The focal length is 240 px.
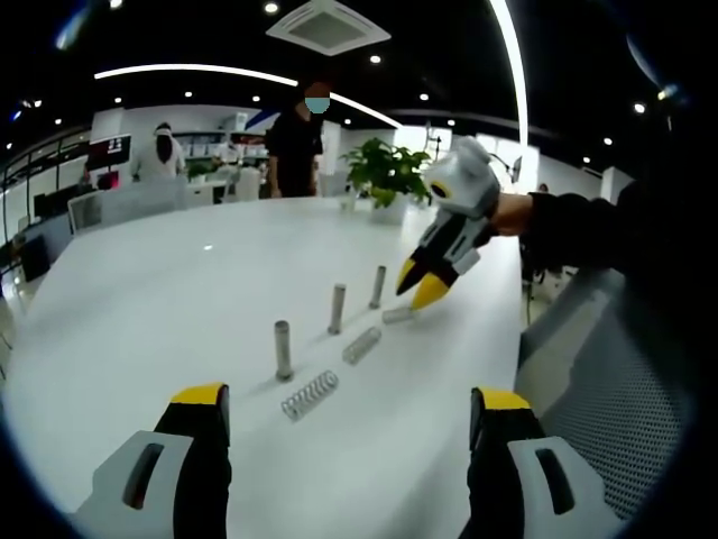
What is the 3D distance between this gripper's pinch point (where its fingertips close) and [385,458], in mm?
73

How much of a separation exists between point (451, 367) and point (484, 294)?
9.63 inches

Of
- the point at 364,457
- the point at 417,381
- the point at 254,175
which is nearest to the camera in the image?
the point at 364,457

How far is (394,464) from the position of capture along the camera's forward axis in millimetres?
129

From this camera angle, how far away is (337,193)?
5.158 feet

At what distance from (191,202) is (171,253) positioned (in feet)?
7.503

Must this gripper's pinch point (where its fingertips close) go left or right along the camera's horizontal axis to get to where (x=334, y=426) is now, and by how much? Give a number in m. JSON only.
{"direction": "left", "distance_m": 0.021}

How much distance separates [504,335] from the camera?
294 mm

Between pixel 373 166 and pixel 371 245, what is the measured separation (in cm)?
37.5

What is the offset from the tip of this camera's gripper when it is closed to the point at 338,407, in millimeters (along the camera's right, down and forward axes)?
(-19, 46, 57)

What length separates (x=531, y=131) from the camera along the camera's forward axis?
9.580 ft

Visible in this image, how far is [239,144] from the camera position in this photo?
3690 mm

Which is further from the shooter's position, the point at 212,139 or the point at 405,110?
the point at 405,110

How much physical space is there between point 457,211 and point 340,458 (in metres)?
0.274

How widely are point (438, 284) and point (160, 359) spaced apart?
12.14 inches

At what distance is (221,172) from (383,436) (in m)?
3.261

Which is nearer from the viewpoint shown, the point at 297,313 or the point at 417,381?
the point at 417,381

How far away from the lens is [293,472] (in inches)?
4.48

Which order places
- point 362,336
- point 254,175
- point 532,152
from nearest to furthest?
1. point 362,336
2. point 254,175
3. point 532,152

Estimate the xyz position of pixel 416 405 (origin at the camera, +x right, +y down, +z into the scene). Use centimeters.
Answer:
(5.1, 11.0, 18.1)

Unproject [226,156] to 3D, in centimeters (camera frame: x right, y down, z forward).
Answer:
(-231.7, -213.8, 332.4)

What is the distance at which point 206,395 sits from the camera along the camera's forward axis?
7.7 centimetres

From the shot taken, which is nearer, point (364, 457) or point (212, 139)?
point (364, 457)

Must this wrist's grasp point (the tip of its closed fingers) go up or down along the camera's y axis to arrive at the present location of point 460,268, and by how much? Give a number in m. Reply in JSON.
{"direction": "up", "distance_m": 0.069}

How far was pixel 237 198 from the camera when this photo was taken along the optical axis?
246.5 cm

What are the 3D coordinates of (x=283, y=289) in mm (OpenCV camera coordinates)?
(-109, 16, 335)

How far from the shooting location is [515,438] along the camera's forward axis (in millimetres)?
56
